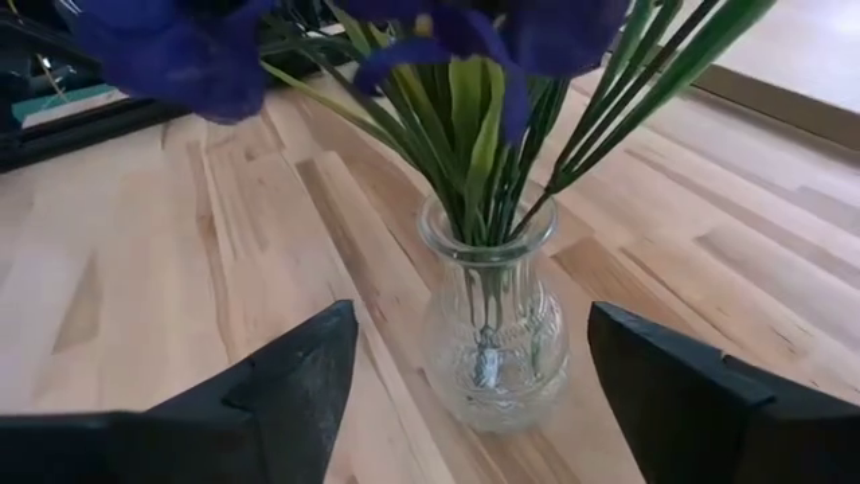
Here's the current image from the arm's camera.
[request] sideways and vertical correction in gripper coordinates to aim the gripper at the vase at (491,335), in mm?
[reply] It's 10 millimetres right and 43 millimetres down in the gripper's frame.
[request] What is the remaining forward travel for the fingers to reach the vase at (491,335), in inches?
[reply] Something like 2.3 inches.
